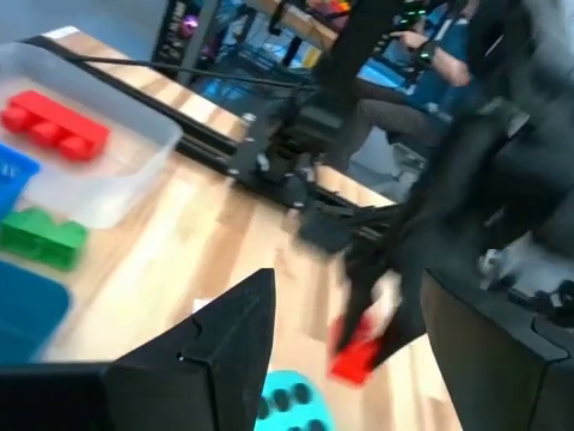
<question>Need to know if the surface at [303, 175] is further from the camera than the surface at [449, 400]. Answer in JSON.</question>
<answer>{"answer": true}</answer>
<question>Which of these is closer to the viewer: the surface at [301, 224] or the surface at [107, 311]? Answer in JSON.</question>
<answer>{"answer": "surface at [301, 224]"}</answer>
<question>Is the surface at [54, 165] nearer the camera than the surface at [303, 36], or is it the reverse? Answer in JSON.</question>
<answer>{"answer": "surface at [54, 165]"}</answer>
<question>How far away does the surface at [392, 365] sit from the point where this was shot? (Unit: centimeters) Answer in JSON.</question>
<answer>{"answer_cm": 47.6}</answer>
<question>Taking depth into account, what's the distance between the surface at [303, 36] and the surface at [449, 400]? (Unit: centimeters) Answer in JSON.</question>
<answer>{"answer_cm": 155.3}</answer>
<question>how far is the surface at [392, 365] from the surface at [54, 165] in real life
(Unit: centimeters) Answer in JSON.</question>
<answer>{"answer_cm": 46.2}</answer>
